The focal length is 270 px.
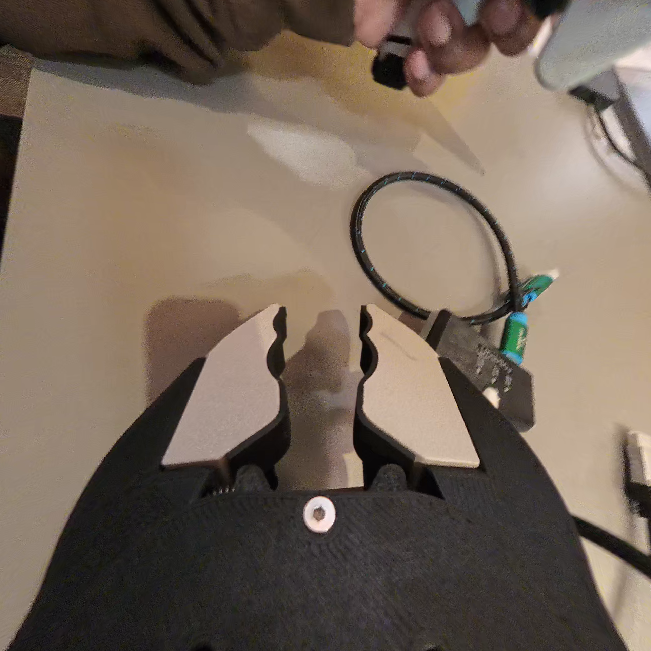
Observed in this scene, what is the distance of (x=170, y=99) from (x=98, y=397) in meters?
0.198

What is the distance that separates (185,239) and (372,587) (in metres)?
0.179

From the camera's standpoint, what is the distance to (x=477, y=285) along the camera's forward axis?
21.3 centimetres

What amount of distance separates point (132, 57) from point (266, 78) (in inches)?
3.51

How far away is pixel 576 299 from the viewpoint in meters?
0.236

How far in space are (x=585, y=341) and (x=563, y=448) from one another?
9.2 centimetres

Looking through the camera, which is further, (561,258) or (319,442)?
(561,258)

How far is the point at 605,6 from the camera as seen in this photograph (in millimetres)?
103

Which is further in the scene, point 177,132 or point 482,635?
point 177,132

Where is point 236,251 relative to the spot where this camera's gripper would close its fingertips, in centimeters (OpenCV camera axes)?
(-5.5, -3.8, 2.7)

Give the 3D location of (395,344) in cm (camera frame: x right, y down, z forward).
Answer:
(2.6, 0.7, 9.9)

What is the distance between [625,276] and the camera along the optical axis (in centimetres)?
26.0

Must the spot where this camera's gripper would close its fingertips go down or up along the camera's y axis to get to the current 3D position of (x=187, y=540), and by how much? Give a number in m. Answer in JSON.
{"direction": "down", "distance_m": 0.045}

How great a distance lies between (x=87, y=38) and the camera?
0.520 feet

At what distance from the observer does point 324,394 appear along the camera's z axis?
162mm

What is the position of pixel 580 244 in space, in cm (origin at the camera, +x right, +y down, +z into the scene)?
(23.9, -7.6, 25.6)

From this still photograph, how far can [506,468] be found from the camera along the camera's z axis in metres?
0.061

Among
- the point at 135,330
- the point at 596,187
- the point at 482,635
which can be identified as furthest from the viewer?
the point at 596,187

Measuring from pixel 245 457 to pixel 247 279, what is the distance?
122 mm

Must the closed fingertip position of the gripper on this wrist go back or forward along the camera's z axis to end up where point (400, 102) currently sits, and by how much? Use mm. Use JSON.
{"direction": "forward", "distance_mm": 100}

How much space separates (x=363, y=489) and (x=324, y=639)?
0.423 feet

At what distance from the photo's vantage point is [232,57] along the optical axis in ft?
0.689

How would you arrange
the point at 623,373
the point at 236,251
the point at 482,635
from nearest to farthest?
the point at 482,635 < the point at 236,251 < the point at 623,373

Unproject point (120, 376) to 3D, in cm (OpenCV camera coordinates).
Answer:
(-10.4, 2.6, 13.9)

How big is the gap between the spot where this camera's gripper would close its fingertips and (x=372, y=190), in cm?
11.3

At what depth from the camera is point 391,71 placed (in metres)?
0.170
